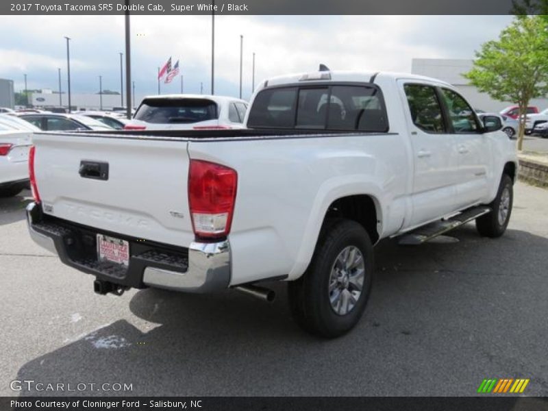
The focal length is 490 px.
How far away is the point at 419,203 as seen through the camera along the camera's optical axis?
14.8 ft

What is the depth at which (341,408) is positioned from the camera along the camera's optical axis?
110 inches

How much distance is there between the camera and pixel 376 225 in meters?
4.02

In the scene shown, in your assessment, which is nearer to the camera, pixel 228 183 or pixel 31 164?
pixel 228 183

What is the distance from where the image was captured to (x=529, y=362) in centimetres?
332

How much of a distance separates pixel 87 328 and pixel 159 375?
0.95 meters

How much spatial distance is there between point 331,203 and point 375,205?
56 centimetres

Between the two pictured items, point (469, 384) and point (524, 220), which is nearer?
point (469, 384)

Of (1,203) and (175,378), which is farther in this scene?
(1,203)

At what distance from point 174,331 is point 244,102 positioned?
7.94 meters

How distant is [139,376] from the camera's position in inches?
122

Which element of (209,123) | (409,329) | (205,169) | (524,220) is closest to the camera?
(205,169)

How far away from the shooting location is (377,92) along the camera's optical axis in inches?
174

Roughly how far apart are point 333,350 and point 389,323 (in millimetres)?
678

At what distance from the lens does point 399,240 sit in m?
4.53

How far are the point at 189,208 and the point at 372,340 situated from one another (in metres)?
1.80

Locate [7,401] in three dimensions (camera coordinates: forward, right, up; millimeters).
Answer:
(2801, -1513, -1116)

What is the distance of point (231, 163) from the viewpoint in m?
2.68

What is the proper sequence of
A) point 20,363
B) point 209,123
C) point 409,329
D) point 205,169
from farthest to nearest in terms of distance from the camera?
point 209,123 > point 409,329 > point 20,363 > point 205,169

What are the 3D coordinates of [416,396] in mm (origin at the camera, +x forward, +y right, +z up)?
(2916, 845, -1129)

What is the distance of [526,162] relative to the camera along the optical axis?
12.4 m

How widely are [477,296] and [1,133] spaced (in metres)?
7.37

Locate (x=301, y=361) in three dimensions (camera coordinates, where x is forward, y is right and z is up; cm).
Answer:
(331, 19, -105)
